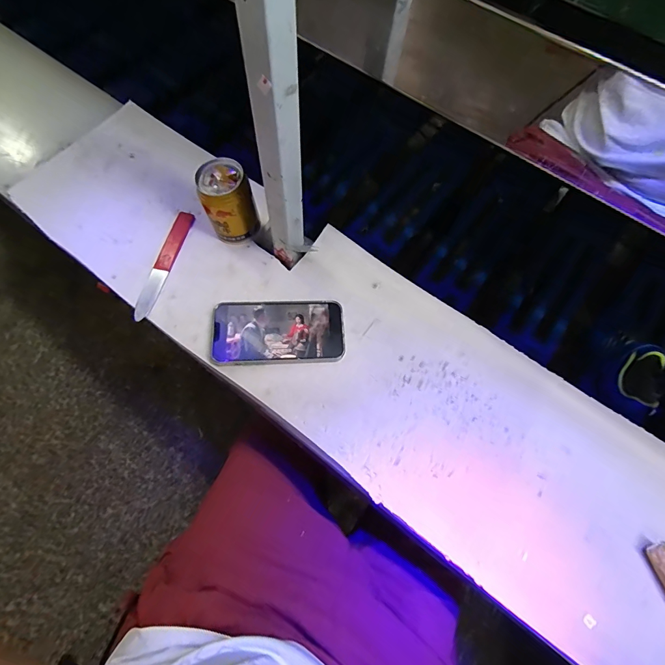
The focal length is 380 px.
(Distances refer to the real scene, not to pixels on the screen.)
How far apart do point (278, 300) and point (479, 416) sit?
28.7 cm

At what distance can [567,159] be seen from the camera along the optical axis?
715mm

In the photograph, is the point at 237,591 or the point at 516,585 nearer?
the point at 516,585

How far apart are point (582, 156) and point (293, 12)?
65.3 centimetres

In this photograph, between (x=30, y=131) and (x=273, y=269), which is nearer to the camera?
(x=273, y=269)

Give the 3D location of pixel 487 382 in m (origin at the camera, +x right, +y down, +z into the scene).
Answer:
(0.192, 0.062, 0.478)

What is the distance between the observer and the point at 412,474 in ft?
1.428

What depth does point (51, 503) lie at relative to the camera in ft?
3.466

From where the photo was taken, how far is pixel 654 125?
1.892 feet

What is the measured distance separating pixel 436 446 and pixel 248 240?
362 mm

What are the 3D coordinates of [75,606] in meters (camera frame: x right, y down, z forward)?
(-0.643, 0.685, 0.961)

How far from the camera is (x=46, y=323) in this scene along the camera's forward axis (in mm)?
1272

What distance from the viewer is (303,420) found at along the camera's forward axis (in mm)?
450

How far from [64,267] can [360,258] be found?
1.267 metres

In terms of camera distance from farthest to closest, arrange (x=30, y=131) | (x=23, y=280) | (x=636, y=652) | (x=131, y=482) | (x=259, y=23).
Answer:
1. (x=23, y=280)
2. (x=131, y=482)
3. (x=30, y=131)
4. (x=636, y=652)
5. (x=259, y=23)

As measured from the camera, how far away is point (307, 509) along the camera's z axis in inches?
21.77

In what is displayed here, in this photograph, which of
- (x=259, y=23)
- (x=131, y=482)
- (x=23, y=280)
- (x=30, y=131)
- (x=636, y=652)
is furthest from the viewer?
(x=23, y=280)

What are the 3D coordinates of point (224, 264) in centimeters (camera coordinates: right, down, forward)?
(-14.6, -9.2, 52.0)

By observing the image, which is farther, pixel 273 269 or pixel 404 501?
pixel 273 269

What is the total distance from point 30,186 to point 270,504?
1.882 ft

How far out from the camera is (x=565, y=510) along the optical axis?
1.383 feet

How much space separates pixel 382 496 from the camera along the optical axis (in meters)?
0.427

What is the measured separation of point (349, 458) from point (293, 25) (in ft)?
1.309
